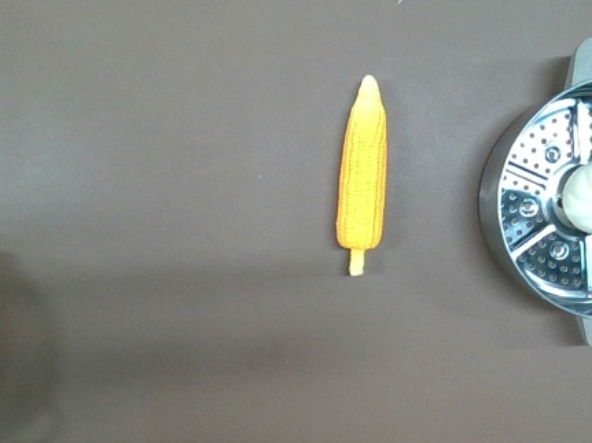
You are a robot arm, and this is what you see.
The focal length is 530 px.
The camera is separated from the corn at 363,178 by 54.6 centimetres.
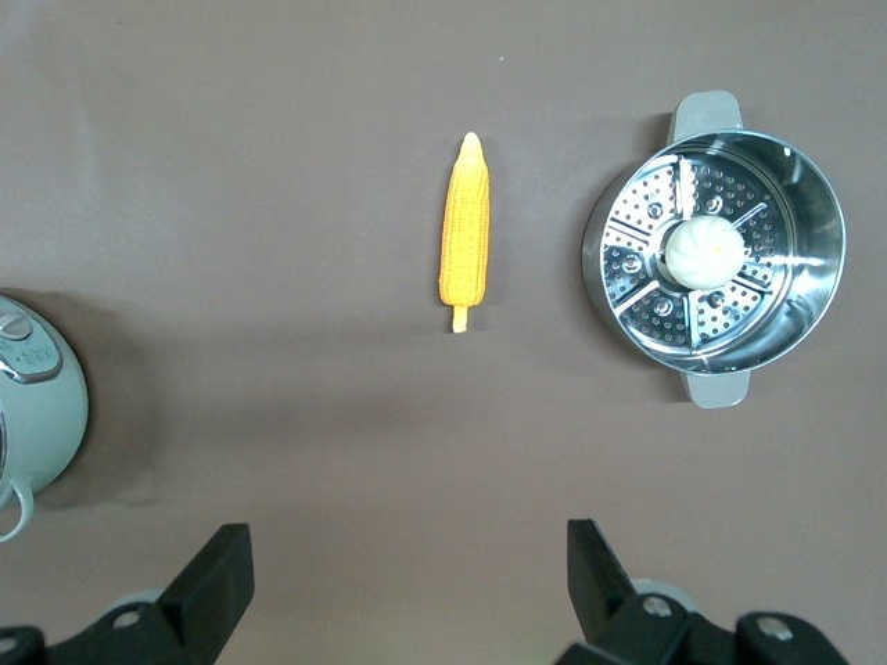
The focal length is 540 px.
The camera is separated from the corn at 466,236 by 55.1 centimetres.
